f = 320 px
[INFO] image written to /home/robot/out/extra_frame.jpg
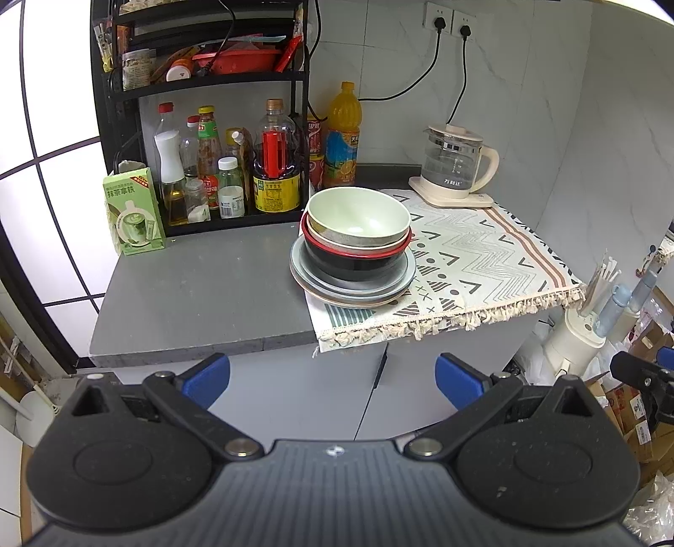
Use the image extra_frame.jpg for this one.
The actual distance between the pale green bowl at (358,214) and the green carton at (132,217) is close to 416 millimetres.
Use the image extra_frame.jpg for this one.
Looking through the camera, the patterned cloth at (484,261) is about 594 millimetres away.
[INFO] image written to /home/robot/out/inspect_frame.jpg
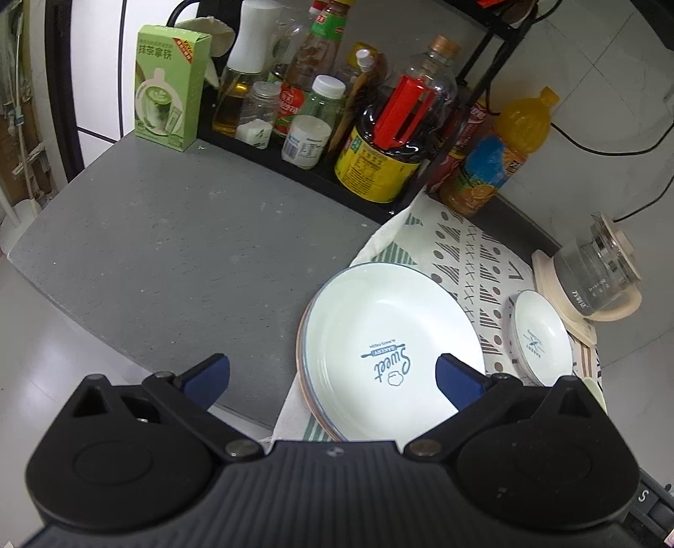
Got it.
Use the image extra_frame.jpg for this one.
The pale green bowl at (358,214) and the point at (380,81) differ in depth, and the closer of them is the pale green bowl at (358,214).
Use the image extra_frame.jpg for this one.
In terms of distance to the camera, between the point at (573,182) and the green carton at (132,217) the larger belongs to the point at (573,182).
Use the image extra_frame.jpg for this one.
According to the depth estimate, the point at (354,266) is 422 millimetres from the camera.
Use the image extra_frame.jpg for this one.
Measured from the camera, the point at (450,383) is 120 millimetres away.
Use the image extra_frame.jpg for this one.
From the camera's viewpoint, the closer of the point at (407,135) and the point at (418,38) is the point at (418,38).
